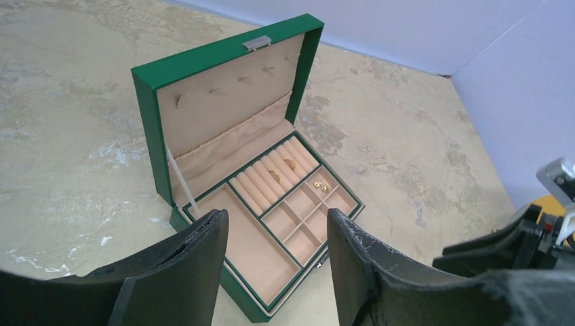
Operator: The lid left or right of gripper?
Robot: left
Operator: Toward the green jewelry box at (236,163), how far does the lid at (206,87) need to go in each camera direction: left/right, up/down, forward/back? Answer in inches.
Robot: right by 0.3 inches; down by 2.8 inches; forward by 4.6 inches
